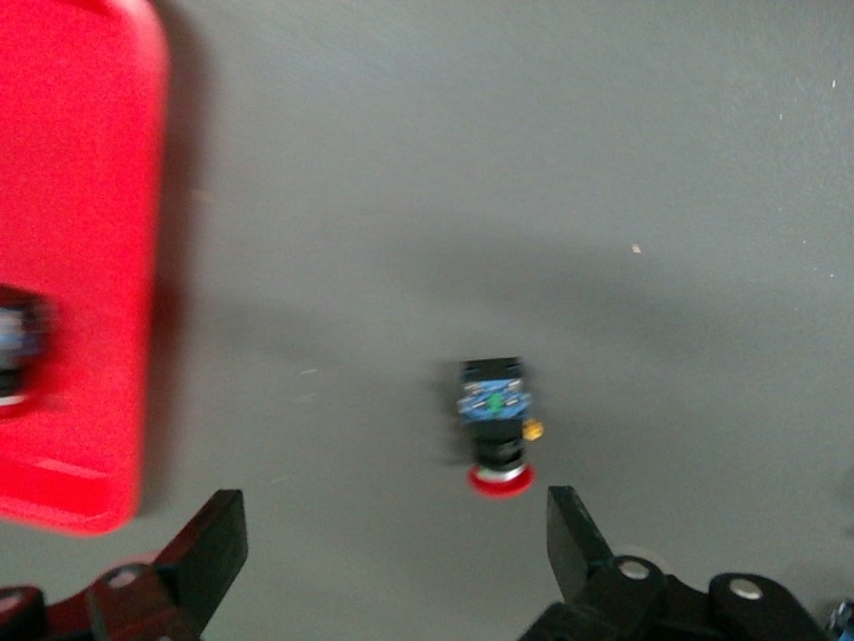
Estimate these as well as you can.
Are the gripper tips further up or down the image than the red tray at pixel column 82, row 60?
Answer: Down.
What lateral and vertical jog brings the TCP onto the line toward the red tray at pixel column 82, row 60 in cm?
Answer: Left 16.6 centimeters / up 18.7 centimeters.
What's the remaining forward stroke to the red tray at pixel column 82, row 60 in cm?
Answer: 11.1 centimeters.
